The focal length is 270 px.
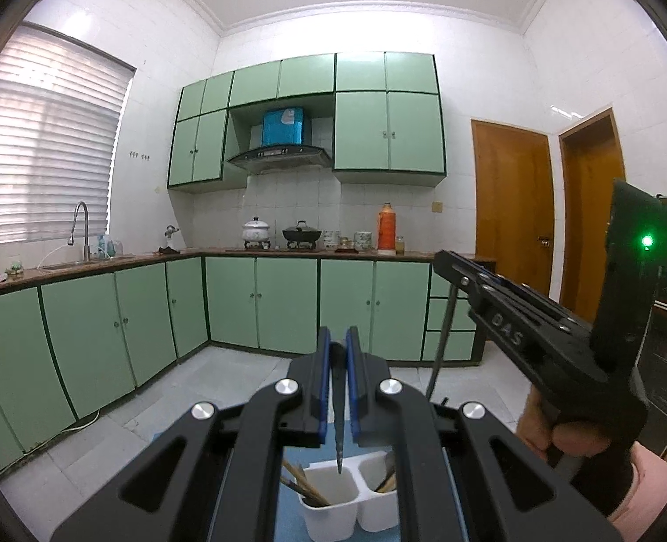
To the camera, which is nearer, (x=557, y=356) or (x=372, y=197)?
(x=557, y=356)

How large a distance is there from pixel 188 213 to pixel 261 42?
2.113 m

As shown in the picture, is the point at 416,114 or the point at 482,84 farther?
the point at 482,84

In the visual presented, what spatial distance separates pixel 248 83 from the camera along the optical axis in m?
1.806

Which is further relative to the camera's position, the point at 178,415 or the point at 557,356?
the point at 178,415

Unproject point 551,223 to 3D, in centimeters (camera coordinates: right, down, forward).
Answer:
(209.1, -45.2, 194.1)

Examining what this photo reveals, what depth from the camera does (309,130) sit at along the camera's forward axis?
84.99 inches

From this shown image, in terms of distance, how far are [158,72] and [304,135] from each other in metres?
1.593

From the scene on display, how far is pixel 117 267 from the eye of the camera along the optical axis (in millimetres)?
1116

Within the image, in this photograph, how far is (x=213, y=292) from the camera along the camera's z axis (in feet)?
6.503

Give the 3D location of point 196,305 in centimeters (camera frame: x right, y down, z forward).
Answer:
(-106.3, 26.7, 189.8)

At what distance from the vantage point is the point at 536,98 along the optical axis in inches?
69.37

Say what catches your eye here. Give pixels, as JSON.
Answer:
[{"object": "white two-compartment holder", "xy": [331, 523]}, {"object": "blue mat", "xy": [291, 508]}, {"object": "thin dark chopstick", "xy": [338, 420]}, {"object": "sink tap", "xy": [86, 233]}]

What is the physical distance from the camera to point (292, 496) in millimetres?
325

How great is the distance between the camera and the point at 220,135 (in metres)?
1.908

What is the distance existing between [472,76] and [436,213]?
59.95 inches

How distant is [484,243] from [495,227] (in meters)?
0.176

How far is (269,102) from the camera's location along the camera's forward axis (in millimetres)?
1822
